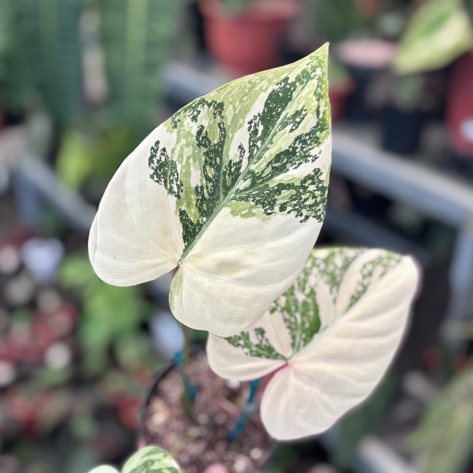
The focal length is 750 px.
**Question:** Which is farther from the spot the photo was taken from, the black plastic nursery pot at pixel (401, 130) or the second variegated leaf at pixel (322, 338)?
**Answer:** The black plastic nursery pot

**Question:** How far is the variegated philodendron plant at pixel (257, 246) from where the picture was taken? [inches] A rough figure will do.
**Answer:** 18 in

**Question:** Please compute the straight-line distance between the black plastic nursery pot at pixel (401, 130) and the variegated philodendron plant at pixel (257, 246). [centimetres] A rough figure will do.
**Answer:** 83 cm

